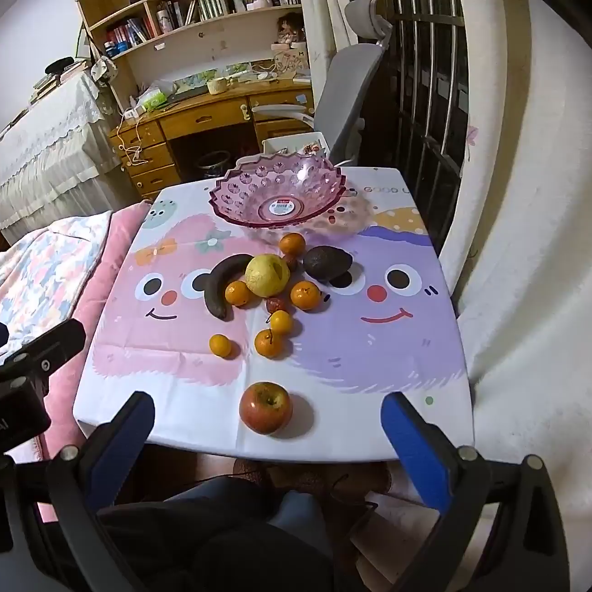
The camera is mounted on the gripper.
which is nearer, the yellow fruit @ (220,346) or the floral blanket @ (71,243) The yellow fruit.
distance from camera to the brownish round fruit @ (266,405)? 31.4 cm.
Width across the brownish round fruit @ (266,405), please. 6.4 cm.
